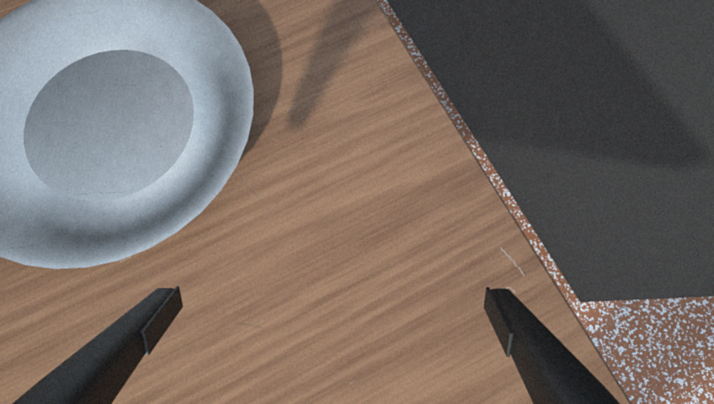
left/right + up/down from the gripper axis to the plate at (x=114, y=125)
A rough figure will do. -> Adjust 111 mm left and 38 mm up.
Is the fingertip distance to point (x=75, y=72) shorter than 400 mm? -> Yes.
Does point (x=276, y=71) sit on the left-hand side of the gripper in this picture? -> Yes.
